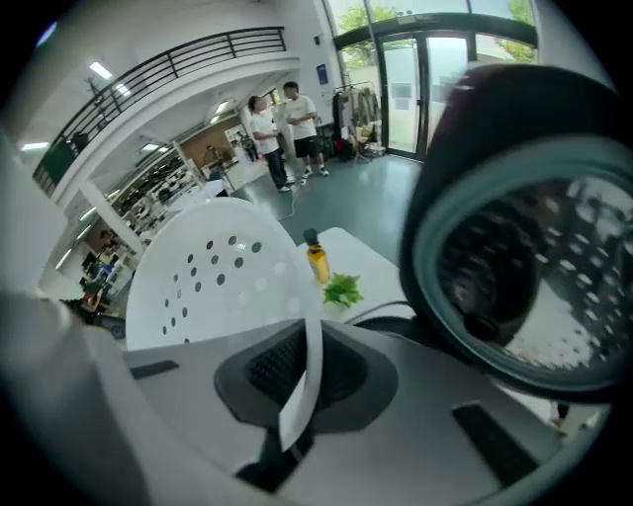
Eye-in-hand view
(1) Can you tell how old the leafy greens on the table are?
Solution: No, I can't tell from the image how long ago they were picked.
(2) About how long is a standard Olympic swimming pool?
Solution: An Olympic swimming pool is 50 metres long.
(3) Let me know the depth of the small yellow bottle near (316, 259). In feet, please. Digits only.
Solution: 1.2
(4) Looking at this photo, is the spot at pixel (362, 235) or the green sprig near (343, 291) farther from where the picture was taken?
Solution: spot at pixel (362, 235)
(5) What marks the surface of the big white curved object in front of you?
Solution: It is dotted with many small round holes.
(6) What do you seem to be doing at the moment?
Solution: Probably handling items at a white table
